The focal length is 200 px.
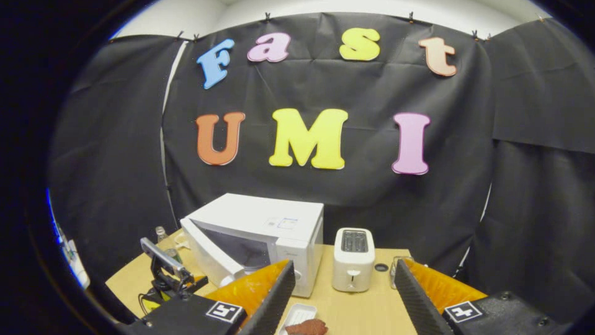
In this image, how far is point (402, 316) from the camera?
356 mm

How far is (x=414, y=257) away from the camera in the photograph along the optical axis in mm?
809

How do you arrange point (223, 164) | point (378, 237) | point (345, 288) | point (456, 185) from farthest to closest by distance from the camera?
point (223, 164)
point (378, 237)
point (456, 185)
point (345, 288)

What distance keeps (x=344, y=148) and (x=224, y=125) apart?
621mm

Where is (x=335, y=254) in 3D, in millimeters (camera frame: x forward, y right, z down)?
(537, 108, 295)

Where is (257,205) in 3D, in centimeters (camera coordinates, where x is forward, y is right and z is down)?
(70.3, -15.1, 15.3)

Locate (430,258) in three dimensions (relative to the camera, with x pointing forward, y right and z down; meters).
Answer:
(0.778, 0.698, 0.551)

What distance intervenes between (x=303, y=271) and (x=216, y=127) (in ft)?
2.92

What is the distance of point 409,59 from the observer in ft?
2.35

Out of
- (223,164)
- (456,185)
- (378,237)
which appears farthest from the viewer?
(223,164)

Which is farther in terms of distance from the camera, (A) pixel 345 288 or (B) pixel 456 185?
(B) pixel 456 185

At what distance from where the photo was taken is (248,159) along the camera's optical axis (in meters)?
0.97

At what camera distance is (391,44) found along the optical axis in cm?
73.7

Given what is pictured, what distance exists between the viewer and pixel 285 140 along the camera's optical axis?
0.95 metres

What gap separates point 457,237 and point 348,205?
633 millimetres

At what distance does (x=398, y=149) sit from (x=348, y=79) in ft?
1.46

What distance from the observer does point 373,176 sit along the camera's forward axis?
2.721 feet

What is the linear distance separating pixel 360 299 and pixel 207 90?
1322 millimetres

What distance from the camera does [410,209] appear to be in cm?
79.1

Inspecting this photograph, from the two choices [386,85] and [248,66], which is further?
[248,66]

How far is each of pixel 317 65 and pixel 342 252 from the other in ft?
3.04

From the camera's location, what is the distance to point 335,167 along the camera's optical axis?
0.90m

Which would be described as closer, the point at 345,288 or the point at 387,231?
the point at 345,288
